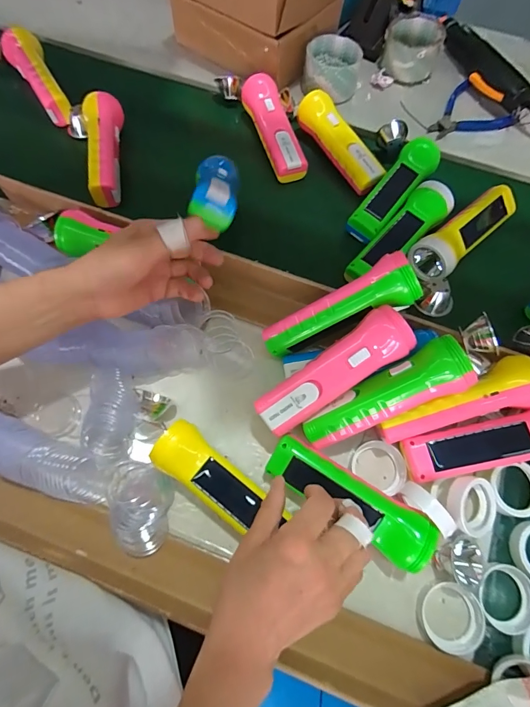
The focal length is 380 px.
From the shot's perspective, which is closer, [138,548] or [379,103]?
[138,548]

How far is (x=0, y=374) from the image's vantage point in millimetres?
410

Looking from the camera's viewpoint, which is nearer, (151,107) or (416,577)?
(416,577)

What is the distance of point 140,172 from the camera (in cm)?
55.8

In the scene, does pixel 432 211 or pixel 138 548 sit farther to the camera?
pixel 432 211

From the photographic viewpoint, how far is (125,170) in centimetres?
54.9

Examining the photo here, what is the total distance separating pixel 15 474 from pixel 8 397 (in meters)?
0.089

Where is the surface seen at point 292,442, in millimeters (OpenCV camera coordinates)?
(26, 84, 355)

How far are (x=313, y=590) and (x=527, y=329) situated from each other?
341 millimetres

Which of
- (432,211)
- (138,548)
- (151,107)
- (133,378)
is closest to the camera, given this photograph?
(138,548)

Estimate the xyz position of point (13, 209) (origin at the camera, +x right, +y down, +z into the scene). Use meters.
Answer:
(-0.315, -0.180, 0.472)

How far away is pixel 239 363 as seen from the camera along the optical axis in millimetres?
415

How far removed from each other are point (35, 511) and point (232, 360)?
240mm

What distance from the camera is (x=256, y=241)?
0.524 m

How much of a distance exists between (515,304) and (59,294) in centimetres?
51.6

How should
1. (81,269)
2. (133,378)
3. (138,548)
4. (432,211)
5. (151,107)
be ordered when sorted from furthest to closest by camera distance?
(151,107)
(432,211)
(133,378)
(138,548)
(81,269)

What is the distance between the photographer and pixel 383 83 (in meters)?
0.603

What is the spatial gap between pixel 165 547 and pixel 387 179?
50.2 centimetres

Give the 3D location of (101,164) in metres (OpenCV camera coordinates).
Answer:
(-0.203, -0.235, 0.470)

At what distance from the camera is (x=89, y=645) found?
0.276 m

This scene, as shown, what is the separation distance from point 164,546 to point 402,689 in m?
0.239

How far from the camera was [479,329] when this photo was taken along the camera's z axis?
36.4 centimetres

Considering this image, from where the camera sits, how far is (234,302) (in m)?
0.456
